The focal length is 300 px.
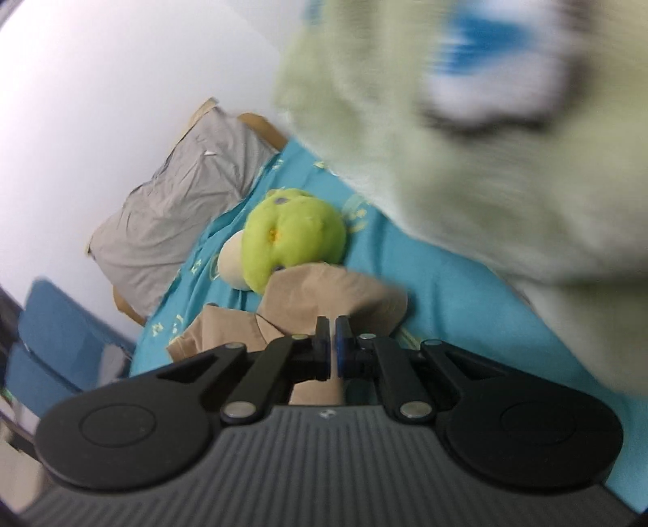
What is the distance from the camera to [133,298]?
0.798 meters

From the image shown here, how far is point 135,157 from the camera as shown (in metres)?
0.864

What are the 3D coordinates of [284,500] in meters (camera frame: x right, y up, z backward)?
(-0.007, -0.038, -0.034)

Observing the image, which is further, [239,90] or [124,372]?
[239,90]

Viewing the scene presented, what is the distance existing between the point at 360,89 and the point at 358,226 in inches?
6.94

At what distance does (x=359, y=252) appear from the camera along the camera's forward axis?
0.895 feet

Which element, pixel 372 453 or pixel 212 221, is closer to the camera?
pixel 372 453

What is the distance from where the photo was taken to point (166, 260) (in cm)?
78.0

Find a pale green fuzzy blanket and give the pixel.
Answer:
[486,162]

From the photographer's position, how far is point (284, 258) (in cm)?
29.0

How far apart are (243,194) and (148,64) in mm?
668

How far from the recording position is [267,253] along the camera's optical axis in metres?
0.293

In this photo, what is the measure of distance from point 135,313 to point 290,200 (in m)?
0.890

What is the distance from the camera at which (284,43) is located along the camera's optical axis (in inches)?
35.02

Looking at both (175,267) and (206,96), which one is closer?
(175,267)

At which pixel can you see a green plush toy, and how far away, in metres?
(292, 239), 0.286 metres

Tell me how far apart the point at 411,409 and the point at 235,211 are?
74.6cm

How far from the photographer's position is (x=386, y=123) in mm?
119

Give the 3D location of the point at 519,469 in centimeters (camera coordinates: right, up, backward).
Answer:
(3.3, -3.8, -3.3)
